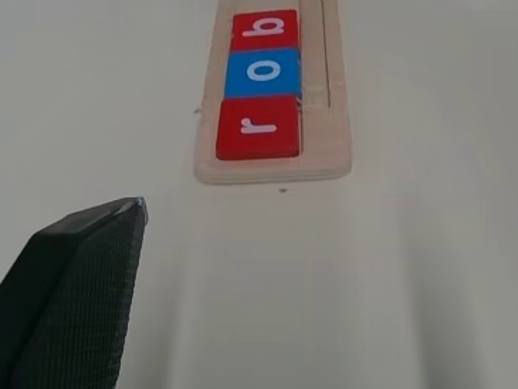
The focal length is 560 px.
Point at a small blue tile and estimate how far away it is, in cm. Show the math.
Location: (266, 71)
Edges: (227, 74), (299, 72)
Size in the image = √((299 − 227)² + (74 − 72)²) = 72 px
True size ≈ 3.1 cm
Depth = focal length × true size / size in the image = 560 × 3.1 / 72 = 24.1 cm
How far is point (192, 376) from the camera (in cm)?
16.2
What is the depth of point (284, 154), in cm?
20.9
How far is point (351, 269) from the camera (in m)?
0.18
